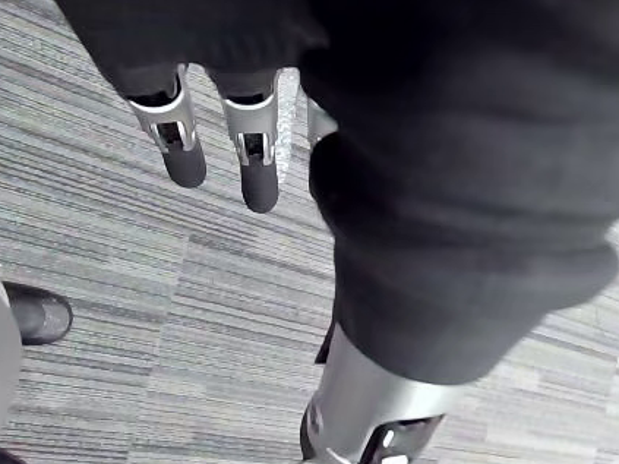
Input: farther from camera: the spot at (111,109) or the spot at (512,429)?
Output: the spot at (512,429)
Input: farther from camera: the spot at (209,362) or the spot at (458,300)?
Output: The spot at (209,362) is further away.
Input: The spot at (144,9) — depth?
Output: Roughly 83 mm.
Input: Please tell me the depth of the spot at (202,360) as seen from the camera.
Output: Around 618 mm.
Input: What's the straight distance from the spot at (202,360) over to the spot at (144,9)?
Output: 592 mm
